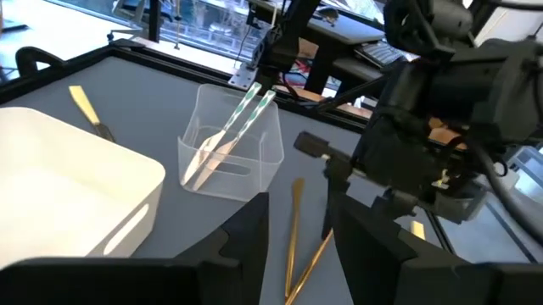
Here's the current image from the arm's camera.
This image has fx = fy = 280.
Determine the lateral and vertical displacement of the end effector required to align it with the green-patterned handle at pixel <255, 88> in the end effector's frame.
4.4 cm to the left and 0.1 cm up, then it's aligned.
how far do the fingers have to go forward to get to the green-patterned handle at pixel <255, 88>
39.9 cm or so.
